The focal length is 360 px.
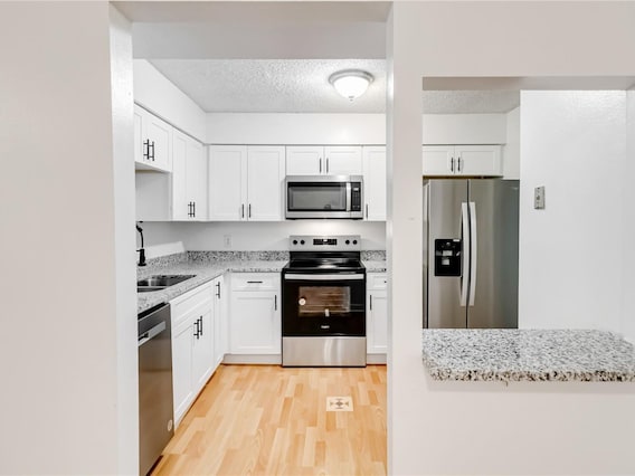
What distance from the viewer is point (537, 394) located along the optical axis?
108cm

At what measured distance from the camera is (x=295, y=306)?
10.5ft

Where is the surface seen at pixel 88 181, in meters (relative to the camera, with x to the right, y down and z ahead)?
(-0.71, -0.18, 1.14)

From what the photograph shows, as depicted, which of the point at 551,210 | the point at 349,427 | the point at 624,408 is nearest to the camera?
the point at 624,408

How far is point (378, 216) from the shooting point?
350 cm

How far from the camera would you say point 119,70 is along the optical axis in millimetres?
1181

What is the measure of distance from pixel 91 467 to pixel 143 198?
2.03 metres

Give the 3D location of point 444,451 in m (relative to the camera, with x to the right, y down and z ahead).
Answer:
(0.40, 0.67, 1.10)

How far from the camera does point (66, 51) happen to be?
113 centimetres

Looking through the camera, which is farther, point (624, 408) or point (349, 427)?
point (349, 427)

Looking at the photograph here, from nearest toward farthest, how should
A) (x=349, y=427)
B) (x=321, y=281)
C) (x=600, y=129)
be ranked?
(x=600, y=129)
(x=349, y=427)
(x=321, y=281)

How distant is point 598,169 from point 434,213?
1581mm

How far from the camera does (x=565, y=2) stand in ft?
3.52

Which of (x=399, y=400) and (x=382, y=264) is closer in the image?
(x=399, y=400)

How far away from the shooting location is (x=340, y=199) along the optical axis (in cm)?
339

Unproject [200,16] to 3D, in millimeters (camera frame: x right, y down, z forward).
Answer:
(-378, -721, 1181)

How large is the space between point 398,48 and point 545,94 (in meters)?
0.96

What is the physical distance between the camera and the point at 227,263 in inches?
145

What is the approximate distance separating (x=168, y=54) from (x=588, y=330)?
2096 mm

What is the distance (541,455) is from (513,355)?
31cm

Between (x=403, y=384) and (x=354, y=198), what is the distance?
241 centimetres

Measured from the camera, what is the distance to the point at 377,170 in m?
3.50
